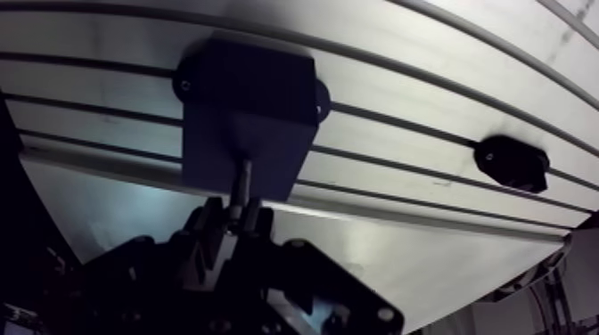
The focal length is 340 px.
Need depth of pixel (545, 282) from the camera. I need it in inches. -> The depth is 69.4 inches.
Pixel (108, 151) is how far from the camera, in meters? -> Looks like 0.303 meters.
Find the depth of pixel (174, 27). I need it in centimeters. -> Estimated at 20.4 centimeters.
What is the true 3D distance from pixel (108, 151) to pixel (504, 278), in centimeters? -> 65.8 centimeters or so.
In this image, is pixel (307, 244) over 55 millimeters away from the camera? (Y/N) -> Y.
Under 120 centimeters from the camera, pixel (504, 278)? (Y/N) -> Y.
